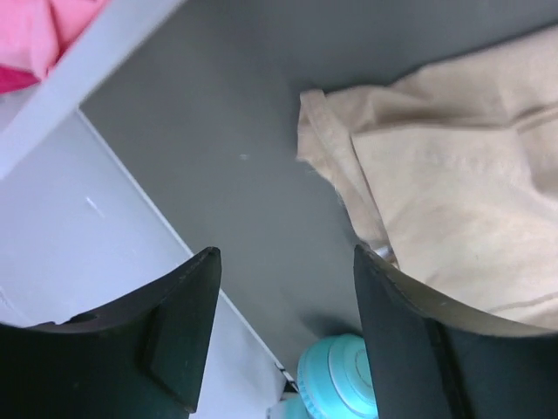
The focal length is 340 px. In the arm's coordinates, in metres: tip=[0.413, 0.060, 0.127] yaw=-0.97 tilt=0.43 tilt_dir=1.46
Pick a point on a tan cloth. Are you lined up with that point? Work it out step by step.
Tan cloth: pixel (438, 159)
Going straight down, the gripper lands at: (332, 164)
Error right in the picture ≈ 0.061 m
Error up in the picture ≈ 0.011 m
Picture right, in the arm's axes = (cos(yaw), sin(yaw)) = (cos(-0.97), sin(-0.97)) = (0.565, -0.825)
Picture up, in the arm's axes = (-sin(yaw), cos(yaw)) = (0.825, 0.565)
Move = error right × picture right + error up × picture up = 0.061 × (0.565, -0.825) + 0.011 × (0.825, 0.565) = (0.044, -0.044) m
Target = tip + move = (0.413, 0.060) + (0.044, -0.044) = (0.457, 0.016) m
Length of the move = √(0.044² + (-0.044)²) = 0.062 m
Lined up (within 0.02 m)? 0.062 ≥ 0.02, so no
